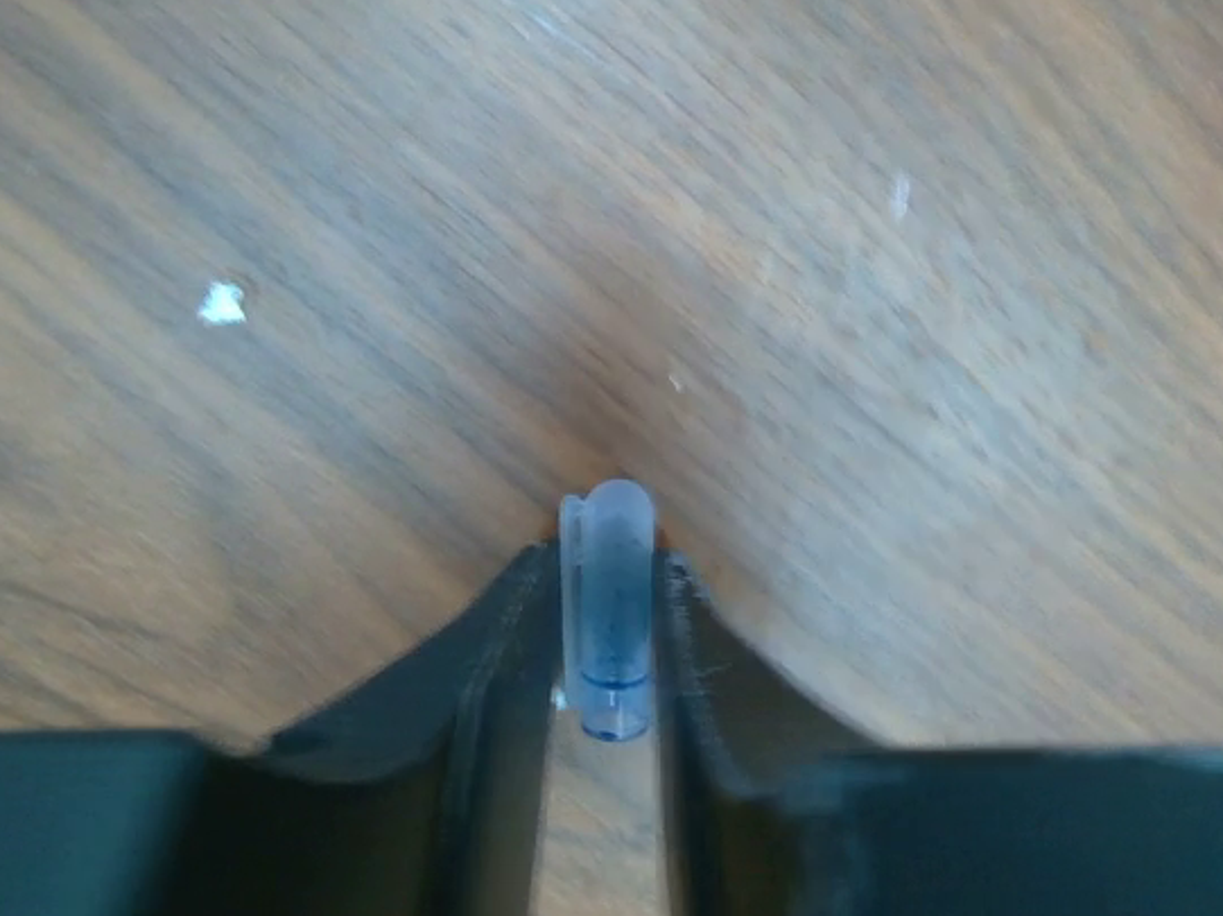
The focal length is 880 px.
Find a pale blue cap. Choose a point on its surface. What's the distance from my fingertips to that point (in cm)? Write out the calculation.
Where the fingertips would meet: at (603, 574), depth ≈ 14.8 cm
Pale blue cap: at (609, 614), depth ≈ 14.1 cm
Ahead = object depth - fingertip depth = 14.1 - 14.8 = -0.7 cm
Right of the fingertips ≈ 0.1 cm
Down from the fingertips ≈ 0.5 cm
Distance = √(ahead² + right² + down²) = √((-0.7)² + 0.1² + 0.5²) = 0.9 cm
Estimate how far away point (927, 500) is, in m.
0.15
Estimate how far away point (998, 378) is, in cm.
14.3
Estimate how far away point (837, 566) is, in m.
0.15
